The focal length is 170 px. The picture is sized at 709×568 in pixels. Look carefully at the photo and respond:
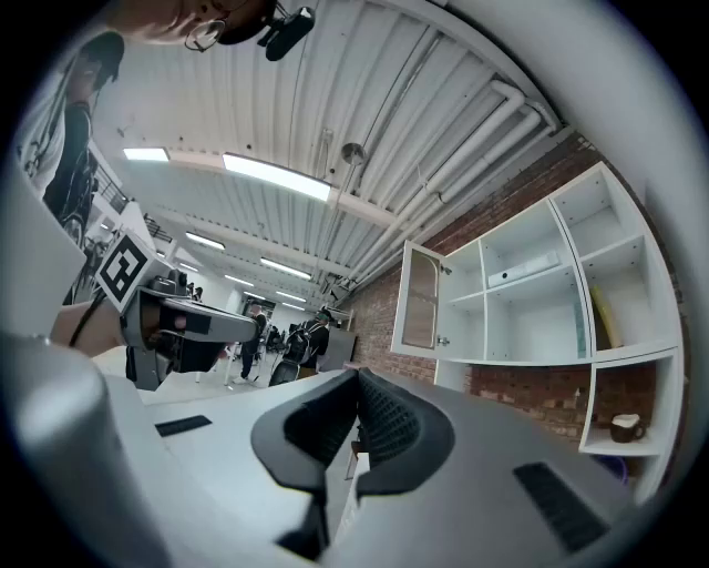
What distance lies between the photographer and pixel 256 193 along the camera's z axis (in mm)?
2418

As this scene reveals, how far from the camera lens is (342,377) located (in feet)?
0.299

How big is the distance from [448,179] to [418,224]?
59.0cm

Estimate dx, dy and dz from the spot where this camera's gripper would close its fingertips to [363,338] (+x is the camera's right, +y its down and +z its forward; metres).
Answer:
(0.157, 1.042, 2.950)

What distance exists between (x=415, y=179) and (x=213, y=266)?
20.737 feet

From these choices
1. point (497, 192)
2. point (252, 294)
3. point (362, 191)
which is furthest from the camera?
point (252, 294)

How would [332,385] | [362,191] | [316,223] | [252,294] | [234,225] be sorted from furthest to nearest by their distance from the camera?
[252,294]
[234,225]
[316,223]
[362,191]
[332,385]

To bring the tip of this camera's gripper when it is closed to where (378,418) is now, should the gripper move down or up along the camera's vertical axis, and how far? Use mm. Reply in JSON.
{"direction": "down", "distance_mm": 24}

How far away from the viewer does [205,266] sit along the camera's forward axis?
4.596 m

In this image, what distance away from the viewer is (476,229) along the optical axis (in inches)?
49.69

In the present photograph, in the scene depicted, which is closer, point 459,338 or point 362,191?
point 459,338

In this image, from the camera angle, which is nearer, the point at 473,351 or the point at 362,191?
the point at 473,351

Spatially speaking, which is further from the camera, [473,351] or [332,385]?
[473,351]

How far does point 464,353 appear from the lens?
90.0 cm

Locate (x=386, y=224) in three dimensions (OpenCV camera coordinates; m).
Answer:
(0.410, -0.764, 2.200)

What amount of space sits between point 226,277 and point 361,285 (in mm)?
4393

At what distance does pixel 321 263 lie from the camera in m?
4.105

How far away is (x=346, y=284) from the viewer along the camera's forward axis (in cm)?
432.1

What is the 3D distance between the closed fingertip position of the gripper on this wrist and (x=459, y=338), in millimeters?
1089

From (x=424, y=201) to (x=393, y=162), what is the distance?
548mm

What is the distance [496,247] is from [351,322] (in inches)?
144.20

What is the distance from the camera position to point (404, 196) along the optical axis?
1941 mm

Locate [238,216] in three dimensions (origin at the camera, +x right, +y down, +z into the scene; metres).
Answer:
(-2.572, -1.402, 3.115)

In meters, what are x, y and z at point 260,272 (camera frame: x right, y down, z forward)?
(-2.863, -0.253, 4.656)

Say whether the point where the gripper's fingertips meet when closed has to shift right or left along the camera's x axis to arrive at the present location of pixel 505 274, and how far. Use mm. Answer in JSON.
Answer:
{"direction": "right", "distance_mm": 704}

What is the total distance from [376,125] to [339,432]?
1.934 meters

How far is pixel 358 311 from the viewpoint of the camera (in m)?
3.929
